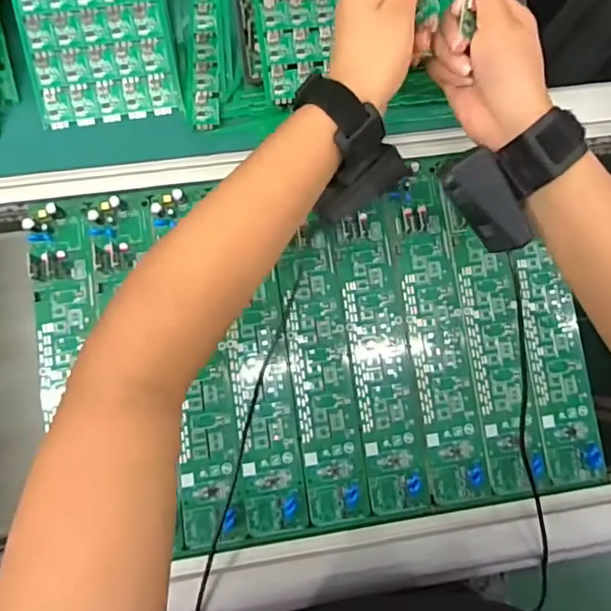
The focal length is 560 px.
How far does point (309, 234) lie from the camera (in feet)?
1.511

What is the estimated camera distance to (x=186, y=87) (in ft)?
1.491

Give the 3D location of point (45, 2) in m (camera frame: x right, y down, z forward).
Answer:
(-0.200, -0.234, 0.434)

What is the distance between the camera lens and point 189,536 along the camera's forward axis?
1.441 ft

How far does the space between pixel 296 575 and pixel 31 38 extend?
46.1 cm

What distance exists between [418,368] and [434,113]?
211mm

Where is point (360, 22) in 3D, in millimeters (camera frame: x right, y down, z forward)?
(34, -175, 334)

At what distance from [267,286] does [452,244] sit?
0.520 feet

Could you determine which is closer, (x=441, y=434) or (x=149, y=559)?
(x=149, y=559)

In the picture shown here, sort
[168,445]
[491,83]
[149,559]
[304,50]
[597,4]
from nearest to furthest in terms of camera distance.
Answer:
[149,559], [168,445], [491,83], [304,50], [597,4]

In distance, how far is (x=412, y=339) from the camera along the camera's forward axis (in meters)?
0.453

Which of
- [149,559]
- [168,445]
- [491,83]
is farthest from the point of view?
[491,83]

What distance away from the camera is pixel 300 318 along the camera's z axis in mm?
455

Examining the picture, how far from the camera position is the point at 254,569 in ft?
1.422

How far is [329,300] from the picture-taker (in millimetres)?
456

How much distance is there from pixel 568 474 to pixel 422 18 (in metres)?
0.364

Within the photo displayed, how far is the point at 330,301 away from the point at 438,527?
0.198 meters

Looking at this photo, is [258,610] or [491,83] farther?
[258,610]

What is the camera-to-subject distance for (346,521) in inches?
17.32

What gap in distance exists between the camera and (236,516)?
0.437 metres

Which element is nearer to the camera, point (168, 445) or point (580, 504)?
point (168, 445)

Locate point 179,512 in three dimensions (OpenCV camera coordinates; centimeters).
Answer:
(-9.5, 15.7, 44.1)

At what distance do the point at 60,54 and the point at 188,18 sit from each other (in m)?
0.104
